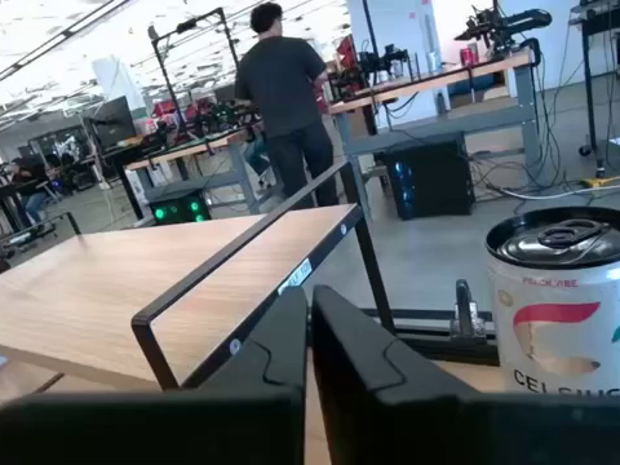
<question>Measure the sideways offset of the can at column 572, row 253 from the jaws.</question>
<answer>right by 4.0 inches</answer>
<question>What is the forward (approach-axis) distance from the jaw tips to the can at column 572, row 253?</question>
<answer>1.8 inches</answer>
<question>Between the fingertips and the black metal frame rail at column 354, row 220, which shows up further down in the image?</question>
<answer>the fingertips</answer>
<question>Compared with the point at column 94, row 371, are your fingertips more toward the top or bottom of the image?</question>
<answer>top</answer>
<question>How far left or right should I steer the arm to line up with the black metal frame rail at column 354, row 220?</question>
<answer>right by 2.1 inches</answer>
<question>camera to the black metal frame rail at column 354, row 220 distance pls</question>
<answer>12.2 inches</answer>
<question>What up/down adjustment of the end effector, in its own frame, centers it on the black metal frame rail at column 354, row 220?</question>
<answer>down by 1.8 inches</answer>
